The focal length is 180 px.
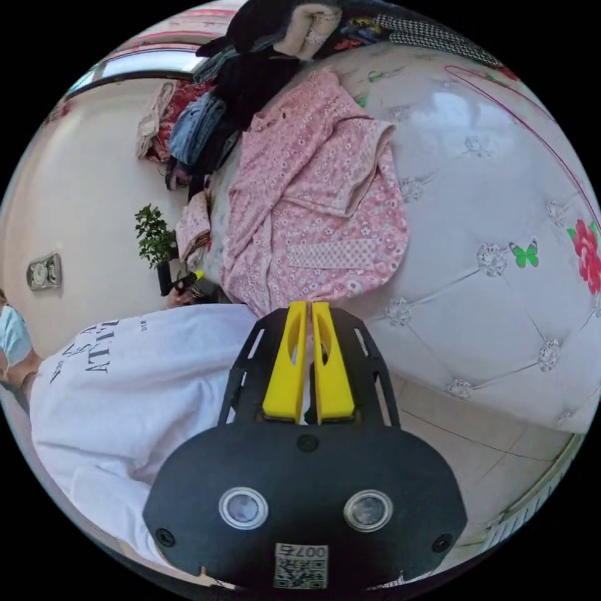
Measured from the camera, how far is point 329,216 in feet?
0.736

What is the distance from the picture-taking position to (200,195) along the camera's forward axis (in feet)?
2.226

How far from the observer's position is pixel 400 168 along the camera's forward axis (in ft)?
0.482

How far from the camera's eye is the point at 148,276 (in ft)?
3.563

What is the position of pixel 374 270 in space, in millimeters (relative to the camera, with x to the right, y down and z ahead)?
(80, -40, 183)

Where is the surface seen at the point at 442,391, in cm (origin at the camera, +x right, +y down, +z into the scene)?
(15.8, 9.5, 14.6)

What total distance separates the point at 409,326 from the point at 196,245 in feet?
2.915

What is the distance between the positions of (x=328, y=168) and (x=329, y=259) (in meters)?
0.142

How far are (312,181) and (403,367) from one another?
28.6 centimetres

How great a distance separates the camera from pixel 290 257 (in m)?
0.285

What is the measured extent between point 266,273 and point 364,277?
0.666ft

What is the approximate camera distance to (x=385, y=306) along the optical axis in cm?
17.9

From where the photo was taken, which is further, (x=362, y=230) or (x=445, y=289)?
(x=362, y=230)

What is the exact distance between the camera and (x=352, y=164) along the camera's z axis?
181mm

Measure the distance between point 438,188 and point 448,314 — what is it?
0.425 feet

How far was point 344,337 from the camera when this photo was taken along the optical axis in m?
0.088

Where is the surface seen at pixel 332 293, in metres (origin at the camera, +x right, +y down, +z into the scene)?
(0.038, -0.016, 0.217)

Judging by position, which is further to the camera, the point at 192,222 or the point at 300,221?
the point at 192,222

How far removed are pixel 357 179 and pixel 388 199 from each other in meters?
0.048

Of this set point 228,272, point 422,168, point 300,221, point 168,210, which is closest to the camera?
point 422,168

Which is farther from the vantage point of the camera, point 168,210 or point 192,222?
point 168,210

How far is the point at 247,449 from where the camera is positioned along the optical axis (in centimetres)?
4.2

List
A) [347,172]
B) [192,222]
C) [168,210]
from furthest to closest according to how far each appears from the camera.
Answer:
[168,210]
[192,222]
[347,172]
